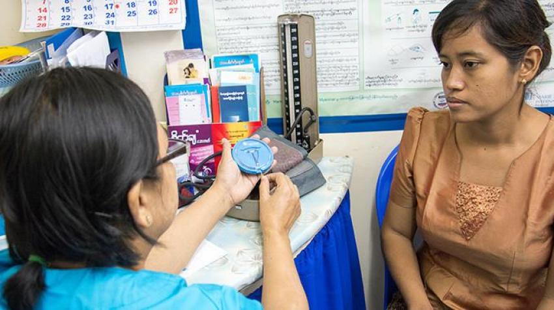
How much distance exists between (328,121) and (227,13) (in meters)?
0.47

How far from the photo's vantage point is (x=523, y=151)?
1168mm

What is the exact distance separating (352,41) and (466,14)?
0.51 metres

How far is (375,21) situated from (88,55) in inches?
33.4

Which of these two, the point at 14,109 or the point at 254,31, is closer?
the point at 14,109

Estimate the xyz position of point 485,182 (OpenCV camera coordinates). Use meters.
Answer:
(0.49, 0.06, 1.20)

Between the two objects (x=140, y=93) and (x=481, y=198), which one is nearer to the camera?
(x=140, y=93)

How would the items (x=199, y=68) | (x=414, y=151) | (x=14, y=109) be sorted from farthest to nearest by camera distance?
(x=199, y=68), (x=414, y=151), (x=14, y=109)

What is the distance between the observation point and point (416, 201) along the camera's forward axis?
1.32 meters

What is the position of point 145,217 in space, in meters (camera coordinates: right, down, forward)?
(-0.20, 0.09, 0.76)

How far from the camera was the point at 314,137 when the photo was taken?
5.21ft

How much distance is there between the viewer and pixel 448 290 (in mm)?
1269

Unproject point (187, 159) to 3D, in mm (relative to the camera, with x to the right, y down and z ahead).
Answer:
(-246, 13, 1391)

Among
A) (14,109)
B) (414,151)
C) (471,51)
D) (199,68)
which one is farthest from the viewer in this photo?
(199,68)

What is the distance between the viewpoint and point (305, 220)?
1245 mm

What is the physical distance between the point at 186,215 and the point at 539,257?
806 mm

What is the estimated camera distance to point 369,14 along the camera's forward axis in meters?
1.53

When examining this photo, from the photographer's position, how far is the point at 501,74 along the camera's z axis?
109 centimetres

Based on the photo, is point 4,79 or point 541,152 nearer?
point 541,152

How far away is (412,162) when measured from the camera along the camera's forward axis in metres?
1.30

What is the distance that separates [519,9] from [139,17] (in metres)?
1.07

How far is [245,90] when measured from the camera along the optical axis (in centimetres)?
150

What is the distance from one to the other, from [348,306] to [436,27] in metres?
0.78
